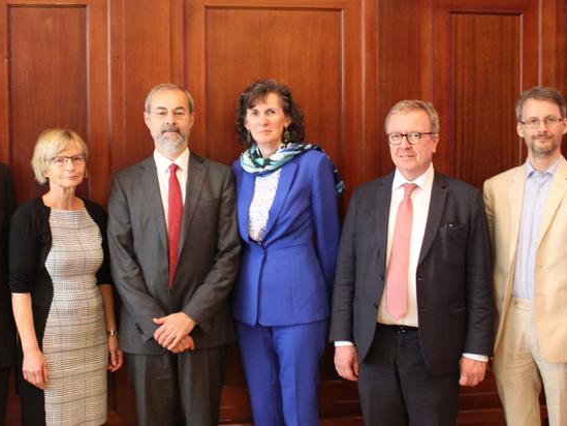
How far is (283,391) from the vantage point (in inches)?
104

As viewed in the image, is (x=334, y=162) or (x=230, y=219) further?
(x=334, y=162)

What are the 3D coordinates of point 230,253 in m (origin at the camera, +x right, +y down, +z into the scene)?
(-0.22, 0.17, 2.61)

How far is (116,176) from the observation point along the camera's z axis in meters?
2.70

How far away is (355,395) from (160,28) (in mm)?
2133

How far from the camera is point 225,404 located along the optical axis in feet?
10.4

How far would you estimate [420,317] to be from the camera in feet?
7.80

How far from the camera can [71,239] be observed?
252 centimetres

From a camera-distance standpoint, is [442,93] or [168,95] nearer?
[168,95]

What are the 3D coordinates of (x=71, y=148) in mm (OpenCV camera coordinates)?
(-889, -271, 2542)

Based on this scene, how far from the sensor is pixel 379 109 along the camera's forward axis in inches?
126

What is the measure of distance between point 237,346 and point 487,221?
1389 mm

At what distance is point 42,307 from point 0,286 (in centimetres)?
22

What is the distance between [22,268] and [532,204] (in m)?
2.09

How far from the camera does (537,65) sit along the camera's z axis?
3342mm

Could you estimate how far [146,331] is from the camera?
2.50 metres

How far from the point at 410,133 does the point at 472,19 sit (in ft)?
3.88

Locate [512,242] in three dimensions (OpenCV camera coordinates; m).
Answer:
(0.93, 0.12, 2.55)

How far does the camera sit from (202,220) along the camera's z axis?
2610 millimetres

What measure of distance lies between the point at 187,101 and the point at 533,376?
186cm
